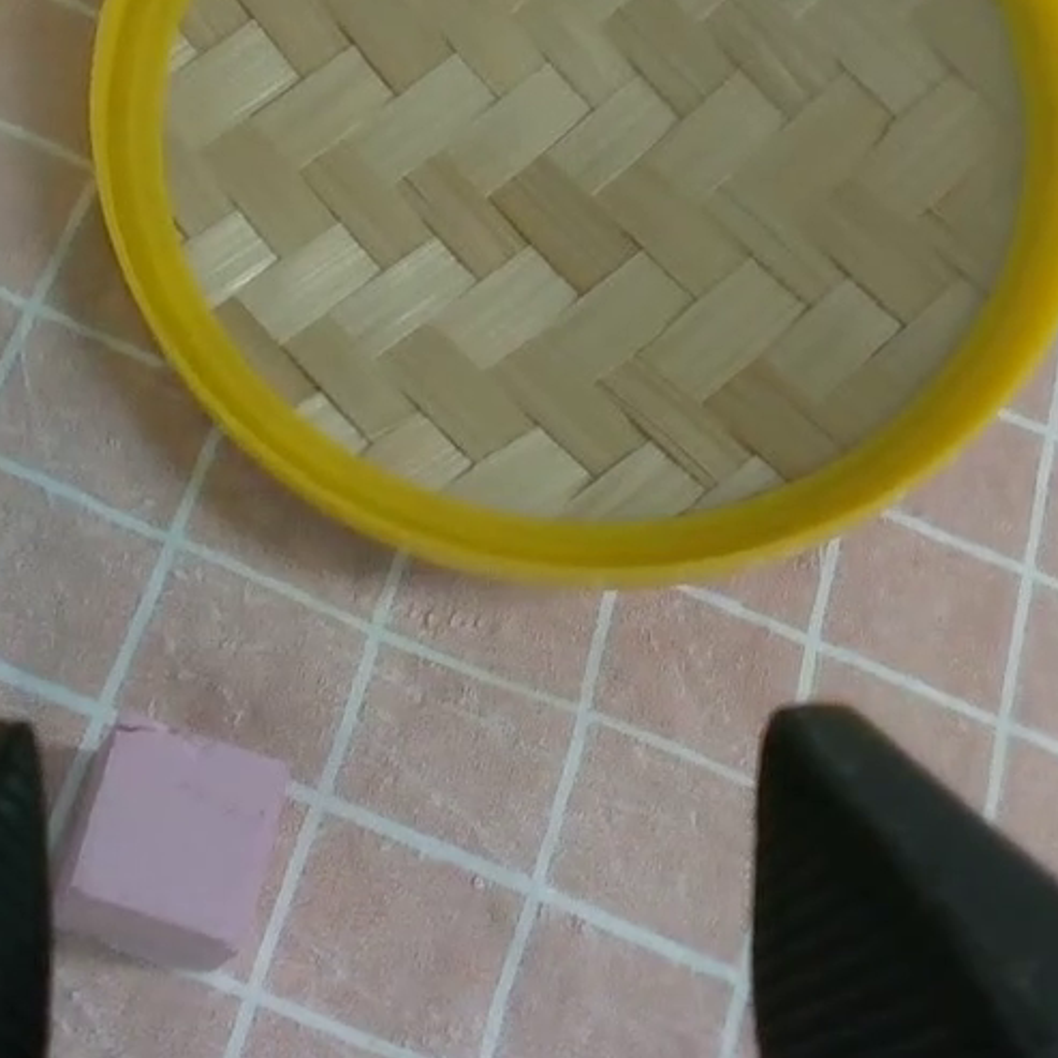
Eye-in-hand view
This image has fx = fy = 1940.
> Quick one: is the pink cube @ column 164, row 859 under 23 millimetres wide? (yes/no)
No.
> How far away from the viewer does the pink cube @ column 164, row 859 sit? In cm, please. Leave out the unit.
35.4
